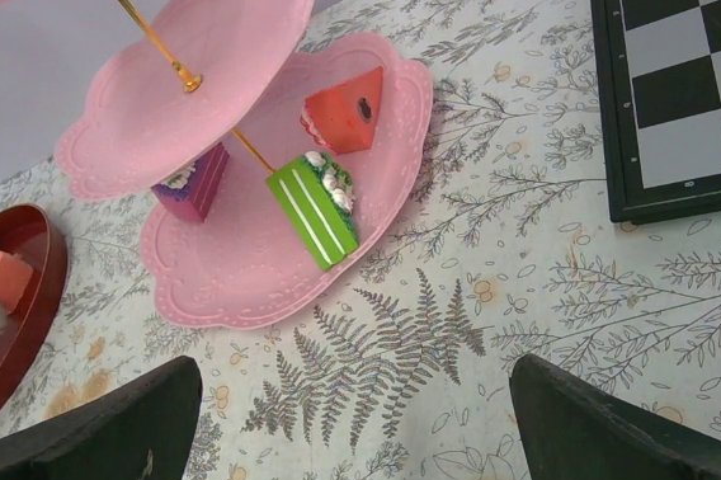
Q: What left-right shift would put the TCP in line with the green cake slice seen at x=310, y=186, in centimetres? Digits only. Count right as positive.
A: -2.9
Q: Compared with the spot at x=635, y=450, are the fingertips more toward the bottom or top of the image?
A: top
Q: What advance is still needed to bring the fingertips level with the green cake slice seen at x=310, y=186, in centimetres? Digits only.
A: 19.4
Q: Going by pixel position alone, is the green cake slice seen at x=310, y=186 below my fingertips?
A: no
